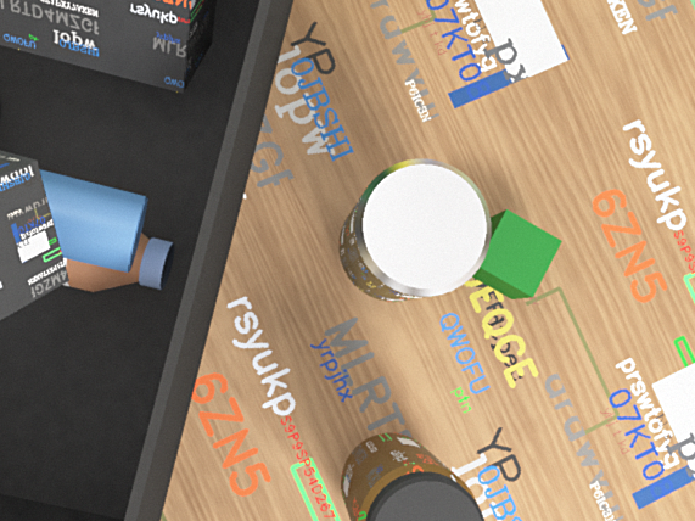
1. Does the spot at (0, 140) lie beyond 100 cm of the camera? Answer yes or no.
no
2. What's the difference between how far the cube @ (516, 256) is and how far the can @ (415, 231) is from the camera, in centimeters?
roughly 7.5 cm
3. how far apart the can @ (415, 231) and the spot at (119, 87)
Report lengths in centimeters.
roughly 23.3 cm
